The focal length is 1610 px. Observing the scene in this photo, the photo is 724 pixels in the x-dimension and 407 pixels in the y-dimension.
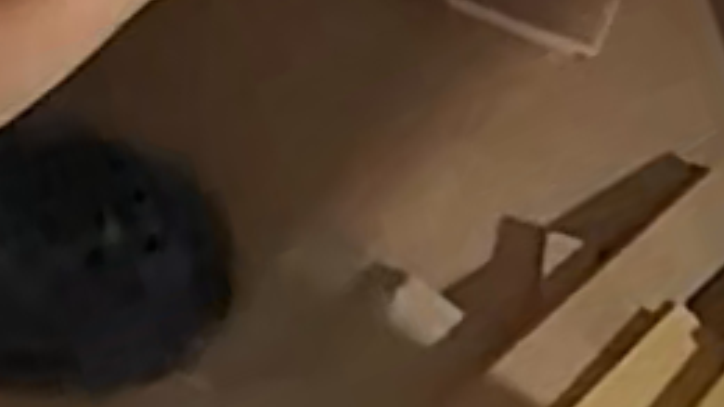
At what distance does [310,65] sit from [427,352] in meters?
0.162

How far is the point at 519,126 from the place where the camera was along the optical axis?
824mm

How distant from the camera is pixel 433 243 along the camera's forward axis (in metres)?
0.777

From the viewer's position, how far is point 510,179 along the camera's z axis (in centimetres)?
80.7

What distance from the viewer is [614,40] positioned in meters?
0.857

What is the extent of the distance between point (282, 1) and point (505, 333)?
0.206m

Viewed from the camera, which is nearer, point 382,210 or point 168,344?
point 168,344

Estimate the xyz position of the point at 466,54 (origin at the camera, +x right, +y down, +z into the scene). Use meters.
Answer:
(0.054, -0.077, 0.839)

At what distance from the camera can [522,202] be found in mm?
801

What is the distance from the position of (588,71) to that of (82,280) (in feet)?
1.002

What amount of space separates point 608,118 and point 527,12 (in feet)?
0.232

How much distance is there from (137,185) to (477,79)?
0.202 meters

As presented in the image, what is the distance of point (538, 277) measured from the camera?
777 millimetres

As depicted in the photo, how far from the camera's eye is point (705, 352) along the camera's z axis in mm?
749

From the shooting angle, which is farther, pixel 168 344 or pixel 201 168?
pixel 201 168

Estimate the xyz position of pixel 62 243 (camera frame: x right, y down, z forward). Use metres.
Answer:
(-0.130, 0.018, 0.695)

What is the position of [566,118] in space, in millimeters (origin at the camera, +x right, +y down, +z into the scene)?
(104, -44, 831)

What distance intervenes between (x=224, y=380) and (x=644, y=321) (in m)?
0.196

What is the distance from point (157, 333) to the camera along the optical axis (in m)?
0.691

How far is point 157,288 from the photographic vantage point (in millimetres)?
698

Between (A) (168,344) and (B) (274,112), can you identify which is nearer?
(A) (168,344)
